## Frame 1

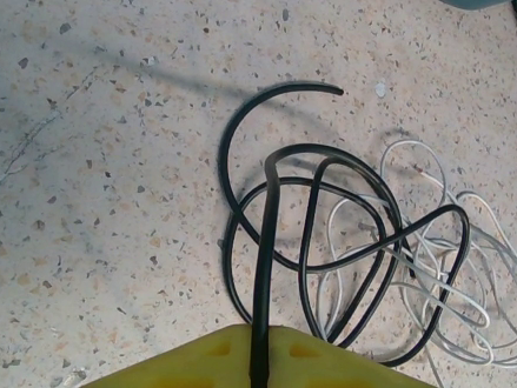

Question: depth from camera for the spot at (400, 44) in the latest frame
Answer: Approximately 24.1 cm.

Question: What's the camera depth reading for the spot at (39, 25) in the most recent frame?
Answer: Around 15.0 cm.

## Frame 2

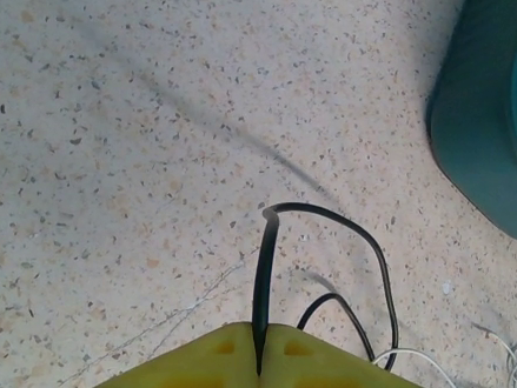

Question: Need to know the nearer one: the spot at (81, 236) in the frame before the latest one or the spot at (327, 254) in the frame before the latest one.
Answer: The spot at (81, 236) in the frame before the latest one is closer to the camera.

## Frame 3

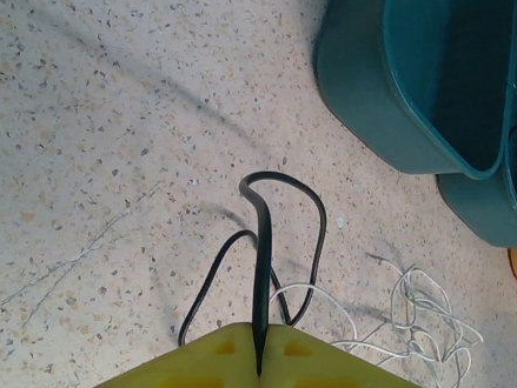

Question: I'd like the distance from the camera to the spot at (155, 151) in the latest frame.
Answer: That's 22.7 cm.

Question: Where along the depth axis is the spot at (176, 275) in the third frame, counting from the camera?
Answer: 22.8 cm, roughly.

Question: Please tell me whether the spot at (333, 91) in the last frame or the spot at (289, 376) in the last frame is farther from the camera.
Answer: The spot at (333, 91) in the last frame sits farther back.

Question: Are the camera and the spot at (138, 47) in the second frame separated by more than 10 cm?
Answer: Yes

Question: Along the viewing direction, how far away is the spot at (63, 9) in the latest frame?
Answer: Approximately 20.3 cm.

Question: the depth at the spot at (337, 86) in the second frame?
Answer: Depth: 26.6 cm.

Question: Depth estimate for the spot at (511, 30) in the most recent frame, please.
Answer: Close to 38.7 cm.

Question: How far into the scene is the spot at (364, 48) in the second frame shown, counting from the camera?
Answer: It's 28.3 cm away.

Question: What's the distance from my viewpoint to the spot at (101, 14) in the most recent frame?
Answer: The camera is 21.5 cm from the spot at (101, 14) in the most recent frame.

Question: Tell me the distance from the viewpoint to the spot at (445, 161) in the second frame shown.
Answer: Roughly 29.6 cm from the viewpoint.

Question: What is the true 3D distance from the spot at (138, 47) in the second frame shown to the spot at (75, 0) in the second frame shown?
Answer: 3.2 cm

